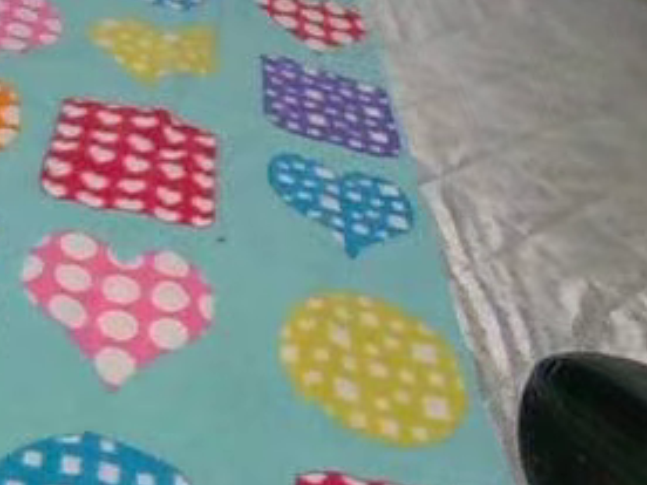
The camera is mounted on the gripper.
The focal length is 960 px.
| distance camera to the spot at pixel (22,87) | 740 millimeters |
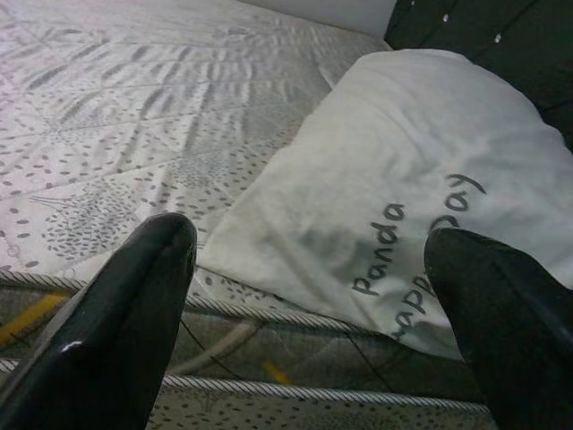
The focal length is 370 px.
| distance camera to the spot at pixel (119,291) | 63 millimeters |
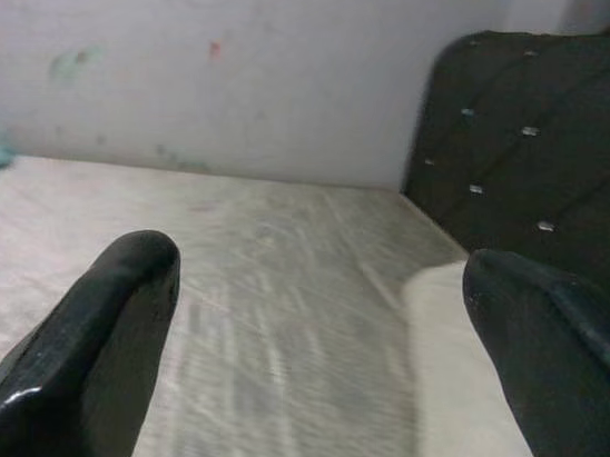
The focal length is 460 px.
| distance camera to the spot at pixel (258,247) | 1059 millimeters |
